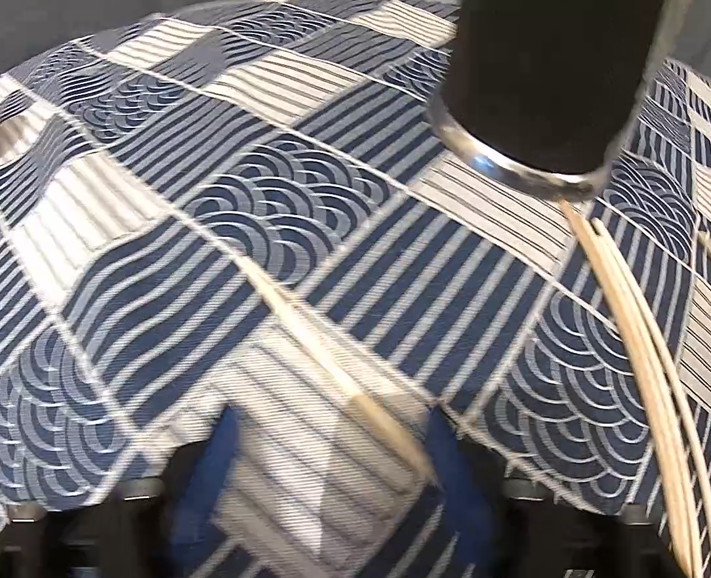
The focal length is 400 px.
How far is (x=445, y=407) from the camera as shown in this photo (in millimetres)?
129

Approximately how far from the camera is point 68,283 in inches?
5.63

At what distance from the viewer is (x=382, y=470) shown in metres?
0.117

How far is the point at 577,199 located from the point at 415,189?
89 millimetres

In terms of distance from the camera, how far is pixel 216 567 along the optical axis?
9.6 cm

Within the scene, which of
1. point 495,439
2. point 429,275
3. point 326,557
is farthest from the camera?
point 429,275

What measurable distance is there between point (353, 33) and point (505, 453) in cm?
29.6

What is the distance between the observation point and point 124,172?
17.8 cm

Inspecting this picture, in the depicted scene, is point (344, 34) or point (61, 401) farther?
point (344, 34)

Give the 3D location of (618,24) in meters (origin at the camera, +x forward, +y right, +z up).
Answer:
(0.103, 0.100, 0.100)

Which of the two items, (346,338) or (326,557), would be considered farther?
(346,338)

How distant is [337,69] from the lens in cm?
23.3

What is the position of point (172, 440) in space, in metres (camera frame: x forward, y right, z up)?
(0.116, -0.060, -0.049)

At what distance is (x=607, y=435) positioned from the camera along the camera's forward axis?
0.409 feet

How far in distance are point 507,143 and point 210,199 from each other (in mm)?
140

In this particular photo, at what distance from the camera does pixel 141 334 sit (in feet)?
0.441

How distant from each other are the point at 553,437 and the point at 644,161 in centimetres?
21.2

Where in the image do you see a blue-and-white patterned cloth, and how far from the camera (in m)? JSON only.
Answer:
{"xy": [174, 251], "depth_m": 0.154}
